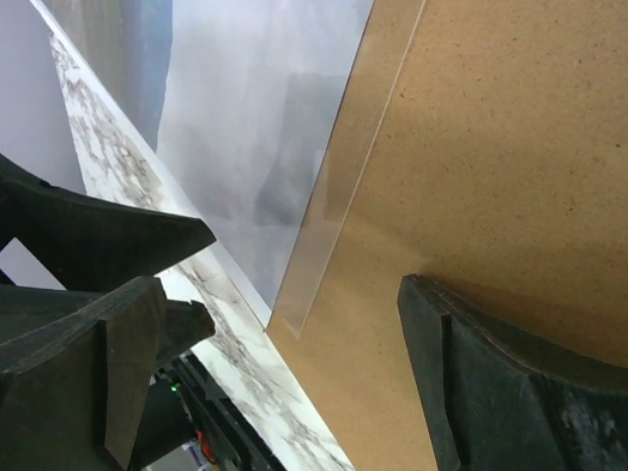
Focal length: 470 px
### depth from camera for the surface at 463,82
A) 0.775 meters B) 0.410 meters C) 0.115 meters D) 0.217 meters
C

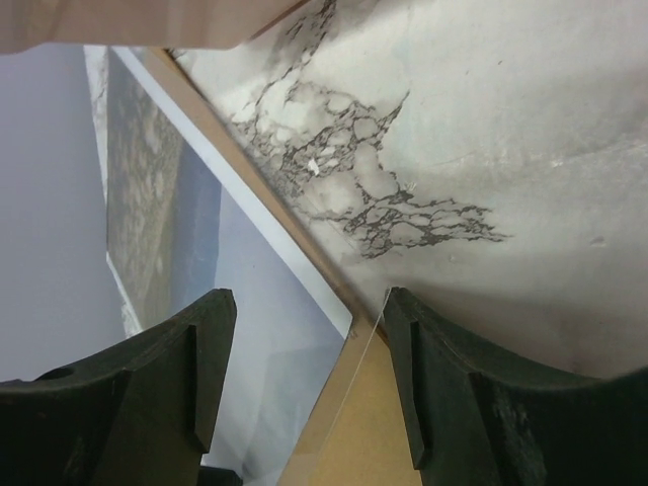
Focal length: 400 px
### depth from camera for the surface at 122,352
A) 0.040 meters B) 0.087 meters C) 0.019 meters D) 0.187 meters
B

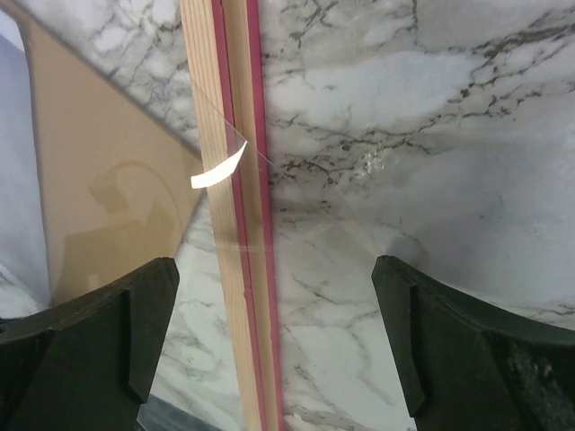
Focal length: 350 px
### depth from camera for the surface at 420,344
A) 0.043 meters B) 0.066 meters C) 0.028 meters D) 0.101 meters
D

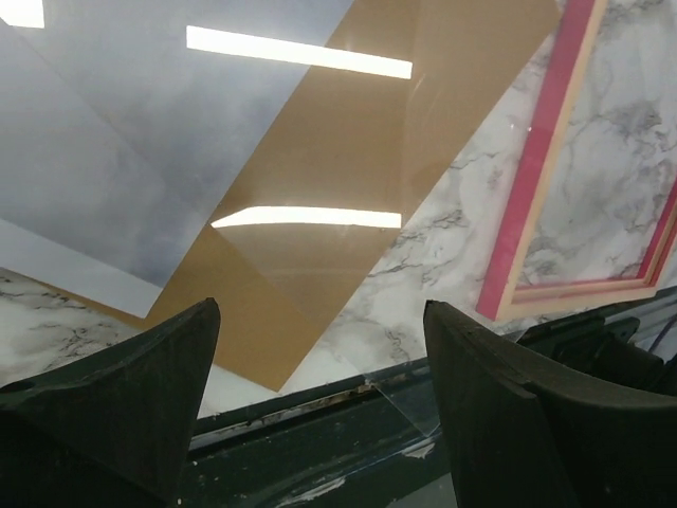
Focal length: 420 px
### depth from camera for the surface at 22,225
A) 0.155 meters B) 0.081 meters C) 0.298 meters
A

